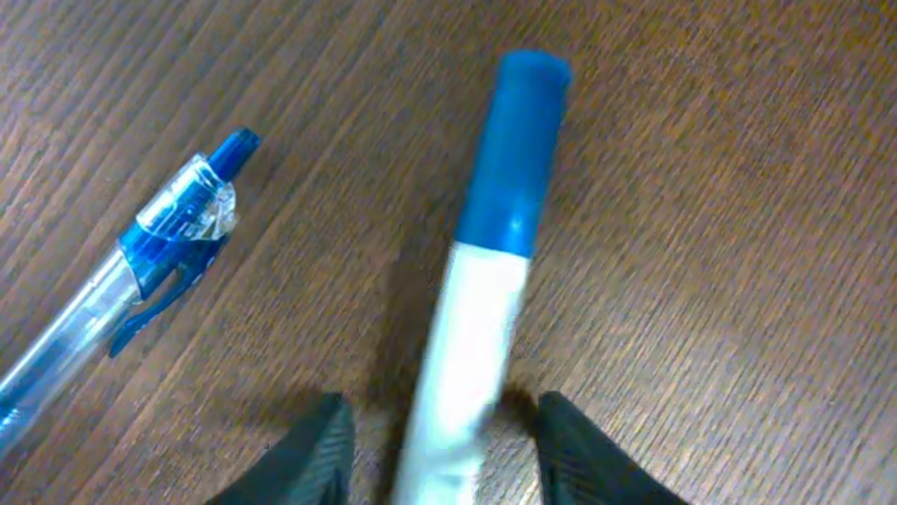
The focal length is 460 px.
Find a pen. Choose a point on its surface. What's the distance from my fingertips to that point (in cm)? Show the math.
Where the fingertips would meet: pixel (444, 414), depth ~ 9.5 cm
Pen: pixel (154, 267), depth ~ 9.3 cm
Ahead = object depth - fingertip depth = 9.3 - 9.5 = -0.2 cm
Right of the fingertips ~ -6.0 cm
Down from the fingertips ~ -3.1 cm
Total distance = sqrt(ahead**2 + right**2 + down**2) = sqrt((-0.2)**2 + (-6.0)**2 + (-3.1)**2) = 6.8 cm
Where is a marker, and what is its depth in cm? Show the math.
Position in the image: (477, 309)
Opposite edges: (446, 273), (524, 292)
Size in the image = sqrt((524 - 446)**2 + (292 - 273)**2) = 80 px
Physical size ~ 1.6 cm
Distance = focal length * physical size / size in the image = 460 * 1.6 / 80 = 9.2 cm
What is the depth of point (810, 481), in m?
0.10
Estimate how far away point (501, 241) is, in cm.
8.6
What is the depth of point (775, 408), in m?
0.10
